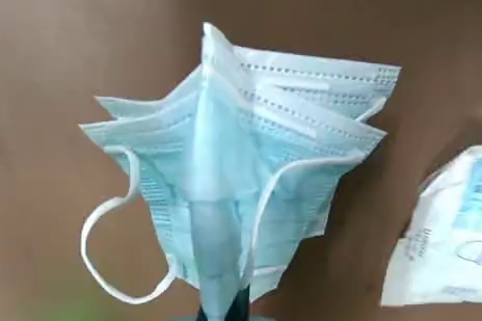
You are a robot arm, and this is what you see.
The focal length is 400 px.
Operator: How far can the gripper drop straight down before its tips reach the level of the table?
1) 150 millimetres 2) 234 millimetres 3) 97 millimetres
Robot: 3
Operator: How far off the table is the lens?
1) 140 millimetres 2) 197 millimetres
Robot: 2
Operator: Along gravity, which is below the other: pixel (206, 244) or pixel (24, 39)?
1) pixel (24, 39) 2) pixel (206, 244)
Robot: 1
